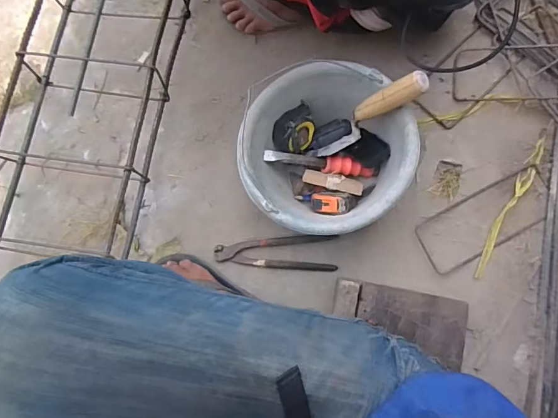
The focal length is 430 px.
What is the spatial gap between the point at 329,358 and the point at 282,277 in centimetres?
36.4

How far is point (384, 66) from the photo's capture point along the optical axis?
2.584 feet

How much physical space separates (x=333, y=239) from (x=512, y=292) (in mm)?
301

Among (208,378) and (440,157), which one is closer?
(208,378)

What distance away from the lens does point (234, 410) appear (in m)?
0.345

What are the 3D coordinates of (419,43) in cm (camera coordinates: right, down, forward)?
(25.1, -29.7, 77.4)

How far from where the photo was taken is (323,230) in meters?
0.618

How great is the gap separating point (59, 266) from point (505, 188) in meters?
0.690

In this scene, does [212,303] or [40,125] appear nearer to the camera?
[212,303]

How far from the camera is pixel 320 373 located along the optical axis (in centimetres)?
38.7

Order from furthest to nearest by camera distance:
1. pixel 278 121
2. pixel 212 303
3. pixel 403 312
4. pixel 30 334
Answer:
pixel 278 121
pixel 403 312
pixel 212 303
pixel 30 334

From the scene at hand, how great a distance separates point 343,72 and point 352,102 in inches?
3.48

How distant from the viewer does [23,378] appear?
0.855ft

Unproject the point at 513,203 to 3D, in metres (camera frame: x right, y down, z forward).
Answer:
(0.385, -0.009, 0.714)

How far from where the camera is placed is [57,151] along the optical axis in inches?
31.94

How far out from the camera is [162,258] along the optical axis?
30.47 inches

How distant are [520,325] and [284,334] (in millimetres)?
507

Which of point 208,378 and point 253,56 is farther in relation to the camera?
point 253,56

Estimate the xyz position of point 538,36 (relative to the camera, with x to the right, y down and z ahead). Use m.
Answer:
(0.447, -0.297, 0.748)

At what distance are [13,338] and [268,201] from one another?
15.93 inches

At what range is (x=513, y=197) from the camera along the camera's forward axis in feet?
2.374

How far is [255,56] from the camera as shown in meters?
0.831

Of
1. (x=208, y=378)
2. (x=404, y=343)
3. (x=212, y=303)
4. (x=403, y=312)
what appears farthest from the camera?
(x=403, y=312)
